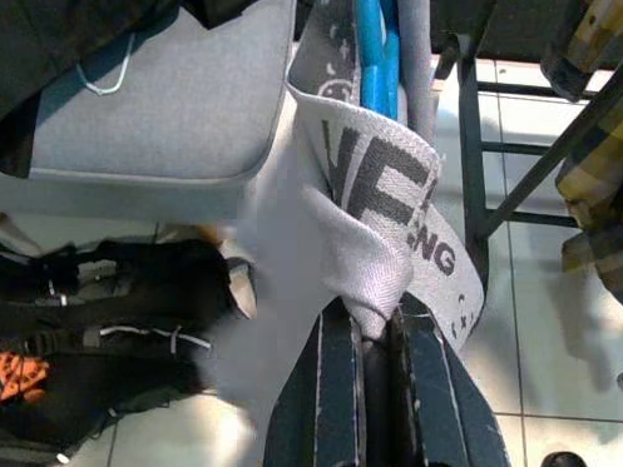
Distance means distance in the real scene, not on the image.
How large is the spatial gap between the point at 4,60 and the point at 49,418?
45.5 cm

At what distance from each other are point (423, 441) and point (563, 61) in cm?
79.4

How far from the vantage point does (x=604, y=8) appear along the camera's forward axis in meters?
0.62

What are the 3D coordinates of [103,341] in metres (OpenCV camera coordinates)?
(-0.281, 0.147, 0.697)

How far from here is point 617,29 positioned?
0.63 meters

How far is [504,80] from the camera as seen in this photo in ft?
3.31

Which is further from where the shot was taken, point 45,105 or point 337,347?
point 45,105

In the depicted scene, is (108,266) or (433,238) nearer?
(433,238)

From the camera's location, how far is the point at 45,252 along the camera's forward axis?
82.1cm

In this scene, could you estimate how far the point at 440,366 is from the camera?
75 millimetres

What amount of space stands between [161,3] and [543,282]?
68.8 centimetres

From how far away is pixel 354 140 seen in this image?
8.9cm

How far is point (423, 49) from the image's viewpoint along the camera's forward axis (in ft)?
0.37

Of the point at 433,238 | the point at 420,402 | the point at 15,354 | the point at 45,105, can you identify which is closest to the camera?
the point at 420,402

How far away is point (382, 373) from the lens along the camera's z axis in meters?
0.08

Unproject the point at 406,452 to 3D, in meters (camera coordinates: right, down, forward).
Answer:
(0.013, 0.030, 0.068)

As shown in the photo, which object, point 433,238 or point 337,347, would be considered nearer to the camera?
point 337,347

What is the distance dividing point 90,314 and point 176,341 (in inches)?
4.72

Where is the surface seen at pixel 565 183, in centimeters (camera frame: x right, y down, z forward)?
(38.3, -7.6, 74.8)

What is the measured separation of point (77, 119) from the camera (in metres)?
0.49

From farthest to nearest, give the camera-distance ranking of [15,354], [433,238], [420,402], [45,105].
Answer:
1. [15,354]
2. [45,105]
3. [433,238]
4. [420,402]

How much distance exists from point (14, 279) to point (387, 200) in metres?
0.81

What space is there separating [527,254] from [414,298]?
830 mm
